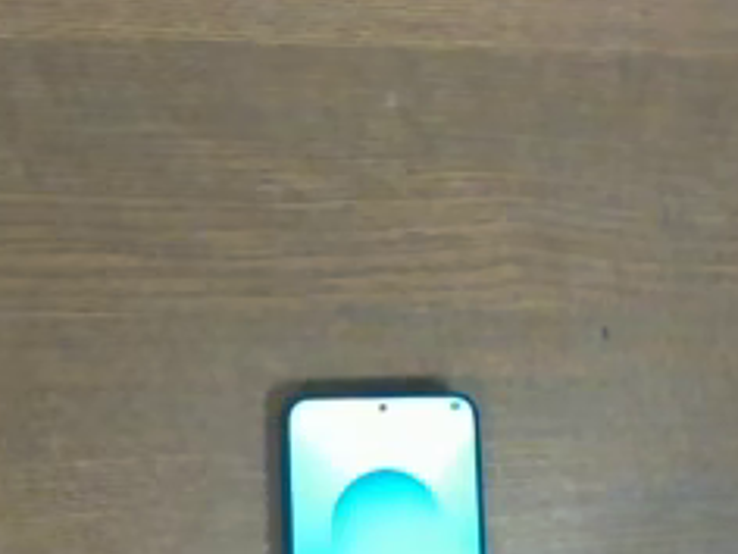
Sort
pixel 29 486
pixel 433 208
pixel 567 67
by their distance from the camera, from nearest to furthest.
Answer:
pixel 29 486 → pixel 433 208 → pixel 567 67

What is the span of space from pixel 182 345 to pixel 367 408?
0.073 meters

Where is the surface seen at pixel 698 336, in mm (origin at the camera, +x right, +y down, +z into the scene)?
(134, 26, 447)

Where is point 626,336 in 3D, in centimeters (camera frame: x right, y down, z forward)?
(10.3, 2.5, 43.6)

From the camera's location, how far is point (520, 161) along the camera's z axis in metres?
0.435

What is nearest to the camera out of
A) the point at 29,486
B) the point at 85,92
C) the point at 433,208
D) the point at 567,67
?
the point at 29,486

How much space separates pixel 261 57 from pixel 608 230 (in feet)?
0.524

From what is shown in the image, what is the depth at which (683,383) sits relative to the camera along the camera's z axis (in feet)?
1.446

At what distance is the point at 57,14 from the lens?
1.250 ft

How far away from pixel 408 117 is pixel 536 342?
10.4 centimetres

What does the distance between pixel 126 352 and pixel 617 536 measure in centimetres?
20.8

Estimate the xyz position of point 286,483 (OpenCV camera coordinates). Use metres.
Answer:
(-0.031, 0.076, 0.369)

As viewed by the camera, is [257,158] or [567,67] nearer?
[257,158]

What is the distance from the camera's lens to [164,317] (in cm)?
37.2

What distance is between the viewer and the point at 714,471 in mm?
438

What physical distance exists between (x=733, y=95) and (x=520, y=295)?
0.455 ft

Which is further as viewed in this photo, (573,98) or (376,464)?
(573,98)

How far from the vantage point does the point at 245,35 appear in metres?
0.405

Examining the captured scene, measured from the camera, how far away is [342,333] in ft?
1.295

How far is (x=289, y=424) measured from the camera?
0.372 meters

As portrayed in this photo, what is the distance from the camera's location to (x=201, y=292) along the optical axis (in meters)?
0.379

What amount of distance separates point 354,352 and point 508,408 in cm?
6.6

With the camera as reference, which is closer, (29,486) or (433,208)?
(29,486)
